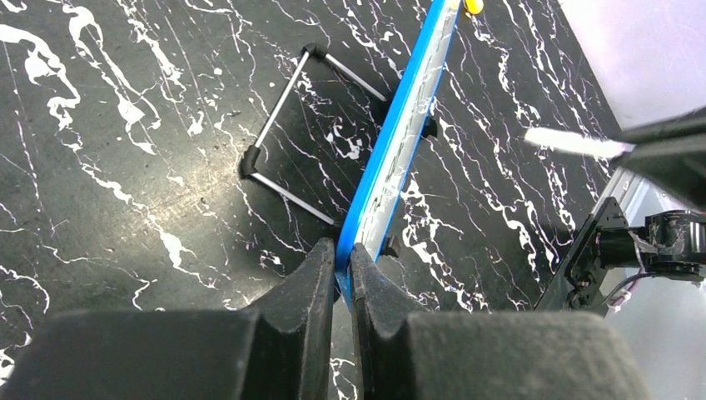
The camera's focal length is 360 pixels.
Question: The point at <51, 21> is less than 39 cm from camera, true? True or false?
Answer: true

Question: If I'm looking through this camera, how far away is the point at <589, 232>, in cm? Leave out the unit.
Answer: 55.9

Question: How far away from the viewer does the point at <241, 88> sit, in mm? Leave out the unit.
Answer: 320

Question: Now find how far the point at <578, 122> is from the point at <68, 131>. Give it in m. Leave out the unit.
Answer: 0.684

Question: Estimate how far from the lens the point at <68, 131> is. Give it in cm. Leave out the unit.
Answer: 25.4

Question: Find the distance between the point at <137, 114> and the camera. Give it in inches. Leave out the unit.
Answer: 10.9

